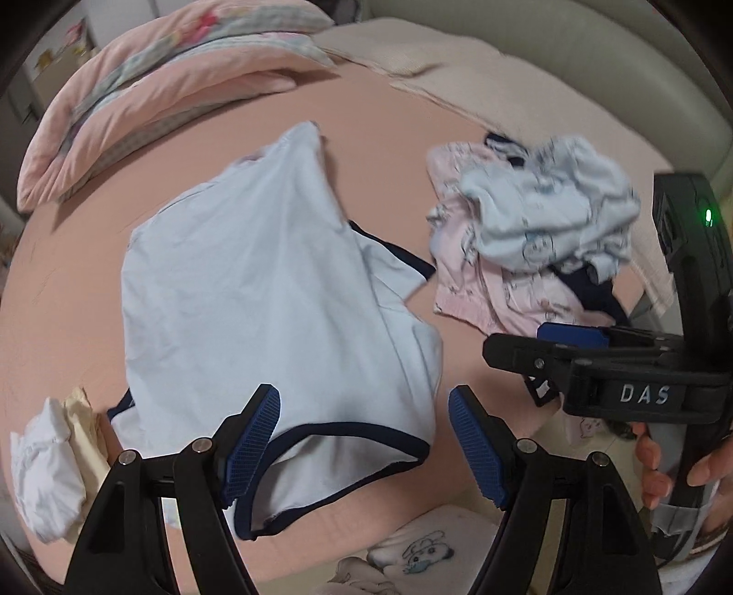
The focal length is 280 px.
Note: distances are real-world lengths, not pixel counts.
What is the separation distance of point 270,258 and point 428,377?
20.9cm

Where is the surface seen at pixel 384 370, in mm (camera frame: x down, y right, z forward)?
(48, 17, 225)

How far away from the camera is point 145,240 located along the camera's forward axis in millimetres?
331

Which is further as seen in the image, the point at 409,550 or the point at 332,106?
the point at 332,106

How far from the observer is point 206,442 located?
0.237ft

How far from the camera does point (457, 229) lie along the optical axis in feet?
0.865

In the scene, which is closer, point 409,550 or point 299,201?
point 409,550

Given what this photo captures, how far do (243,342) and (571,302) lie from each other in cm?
33.0

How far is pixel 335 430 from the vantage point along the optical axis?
0.197 m

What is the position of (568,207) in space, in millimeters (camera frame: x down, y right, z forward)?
(-101, 198, 205)

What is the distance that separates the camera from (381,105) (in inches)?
18.19

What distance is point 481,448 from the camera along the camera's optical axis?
0.080 meters

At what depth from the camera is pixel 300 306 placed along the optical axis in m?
0.228

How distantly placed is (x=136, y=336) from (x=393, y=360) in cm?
30.3

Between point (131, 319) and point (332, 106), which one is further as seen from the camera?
point (332, 106)

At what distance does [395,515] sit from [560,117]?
0.730 metres

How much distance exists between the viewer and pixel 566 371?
85mm
